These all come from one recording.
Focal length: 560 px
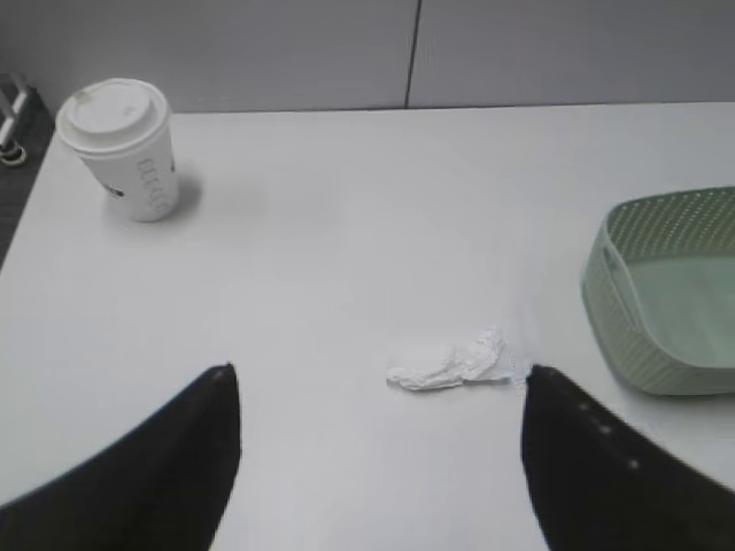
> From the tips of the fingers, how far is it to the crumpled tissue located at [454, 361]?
About 35.4 cm
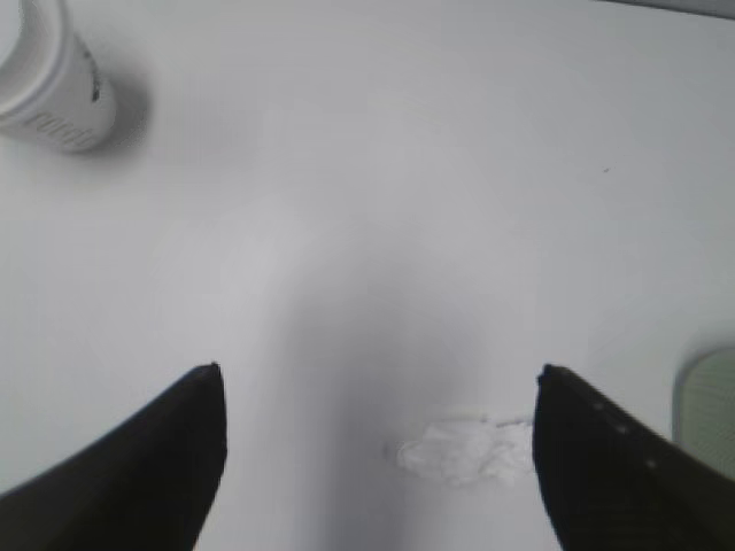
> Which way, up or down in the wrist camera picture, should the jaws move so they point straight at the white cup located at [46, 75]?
Up
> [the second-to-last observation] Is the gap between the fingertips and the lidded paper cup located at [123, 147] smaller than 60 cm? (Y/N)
Y
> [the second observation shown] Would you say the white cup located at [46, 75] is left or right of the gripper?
Left
